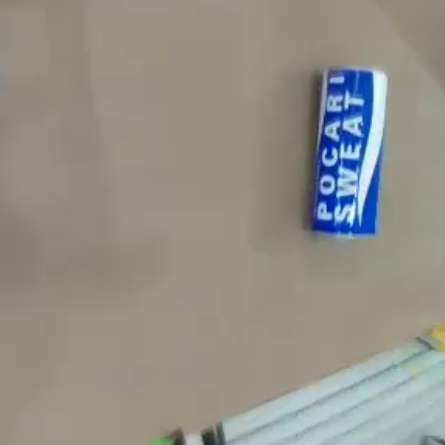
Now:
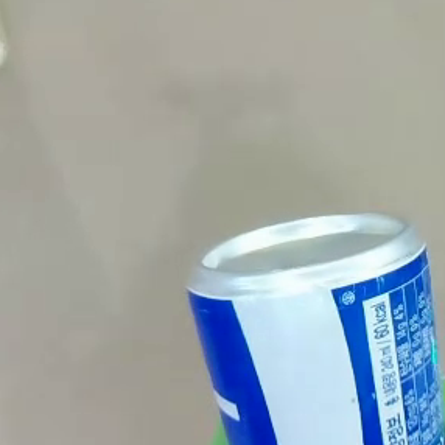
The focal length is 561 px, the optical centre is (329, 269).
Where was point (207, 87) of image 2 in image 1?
[245, 66]
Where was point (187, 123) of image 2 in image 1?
[223, 94]
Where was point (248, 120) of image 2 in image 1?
[272, 104]
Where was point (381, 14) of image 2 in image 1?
[381, 42]
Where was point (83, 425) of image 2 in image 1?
[61, 390]
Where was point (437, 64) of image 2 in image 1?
[412, 92]
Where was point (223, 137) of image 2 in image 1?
[250, 114]
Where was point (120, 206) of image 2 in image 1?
[148, 158]
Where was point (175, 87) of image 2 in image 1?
[219, 59]
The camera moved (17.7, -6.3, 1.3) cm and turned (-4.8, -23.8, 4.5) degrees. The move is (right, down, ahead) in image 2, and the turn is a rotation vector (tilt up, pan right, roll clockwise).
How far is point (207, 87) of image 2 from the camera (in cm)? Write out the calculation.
Match in image 1: (245, 66)
Lens distortion: too large to triangulate
Estimated depth ≈ 37.8 cm
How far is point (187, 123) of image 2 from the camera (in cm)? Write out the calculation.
Match in image 1: (223, 94)
Lens distortion: too large to triangulate
Estimated depth ≈ 38.0 cm
